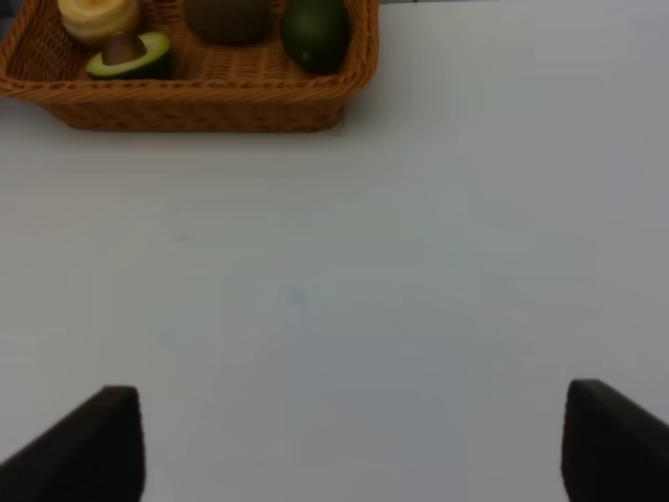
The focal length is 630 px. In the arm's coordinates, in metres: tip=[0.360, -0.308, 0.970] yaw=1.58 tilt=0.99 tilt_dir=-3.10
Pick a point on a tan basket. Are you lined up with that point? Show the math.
Tan basket: at (189, 99)
Going straight down, the gripper lands: below the image
Error right in the image ≈ -0.115 m
Error up in the image ≈ 0.307 m
Image right, in the arm's axes = (cos(yaw), sin(yaw)) = (cos(1.58), sin(1.58)) = (-0.009, 1.000)
Image up, in the arm's axes = (-sin(yaw), cos(yaw)) = (-1.000, -0.009)
Move = error right · image right + error up · image up = -0.115 · (-0.009, 1.000) + 0.307 · (-1.000, -0.009) = (-0.306, -0.118) m
Goal = tip + move = (0.360, -0.308) + (-0.306, -0.118) = (0.054, -0.426) m
Distance to move = √((-0.306)² + (-0.118)²) = 0.328 m
Lined up (within 0.02 m)? 0.328 ≥ 0.02, so no
